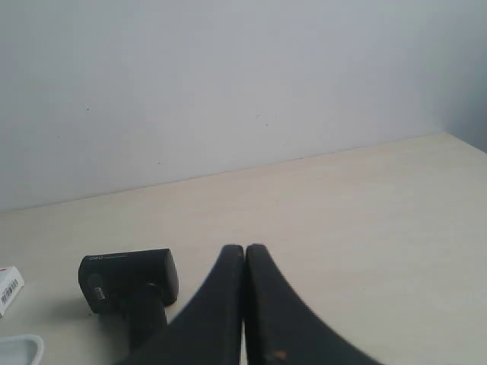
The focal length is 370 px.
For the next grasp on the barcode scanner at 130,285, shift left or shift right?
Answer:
Left
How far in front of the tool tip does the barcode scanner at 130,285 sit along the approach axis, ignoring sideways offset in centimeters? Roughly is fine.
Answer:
22 cm
